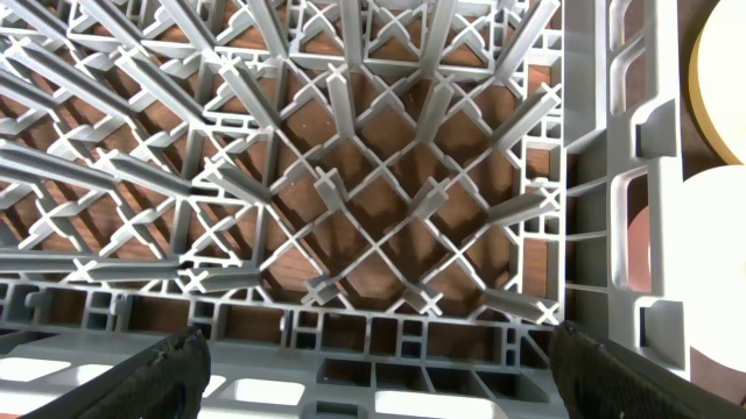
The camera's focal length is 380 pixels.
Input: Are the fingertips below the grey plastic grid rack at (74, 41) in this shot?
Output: Yes.
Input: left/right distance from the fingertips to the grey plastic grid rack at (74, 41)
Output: Roughly 22.2 centimetres left for the grey plastic grid rack at (74, 41).
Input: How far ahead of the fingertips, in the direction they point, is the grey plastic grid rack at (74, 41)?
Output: About 23.1 centimetres, forward only.
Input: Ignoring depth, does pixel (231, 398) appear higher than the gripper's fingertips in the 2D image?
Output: No.
